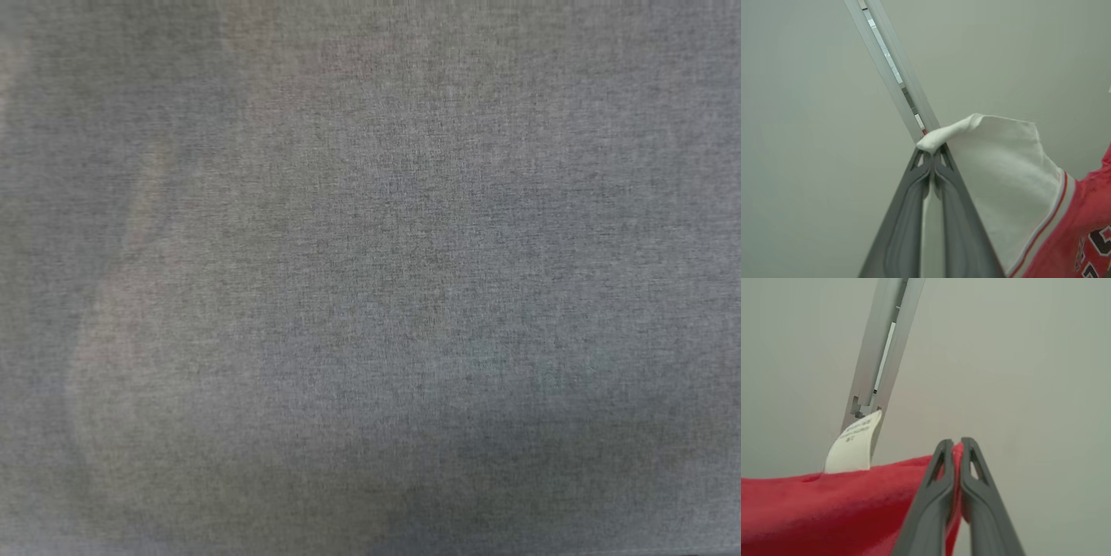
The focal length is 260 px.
depth from camera for the point at column 841, row 353
[cm] ~49.7 cm
What is the true 3D distance from the point at column 1021, row 330 to the point at column 1043, row 324, in cm? ~3.2 cm
Range to the point at column 1043, row 324, in cm? ~39.1 cm
Distance of the point at column 1021, row 330 from the lens, in cm? ~40.1 cm
How far away does the point at column 1054, row 404 sit from the point where this was shot, in cm? ~39.8 cm
What distance separates the point at column 1037, row 369 from the camera, in cm? ~40.0 cm
How far is the point at column 1028, row 431 from the point at column 1037, row 369, in cm? ~9.9 cm
